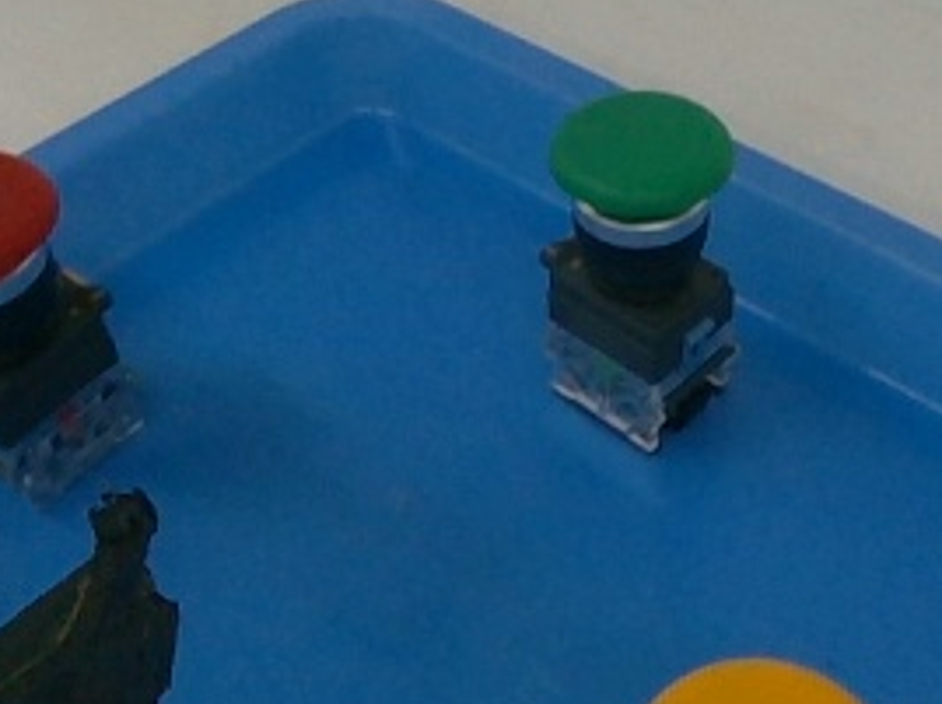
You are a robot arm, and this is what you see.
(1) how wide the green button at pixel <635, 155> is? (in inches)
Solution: Just about 1.5 in.
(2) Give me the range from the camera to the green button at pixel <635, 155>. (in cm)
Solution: It's roughly 28.5 cm from the lens.
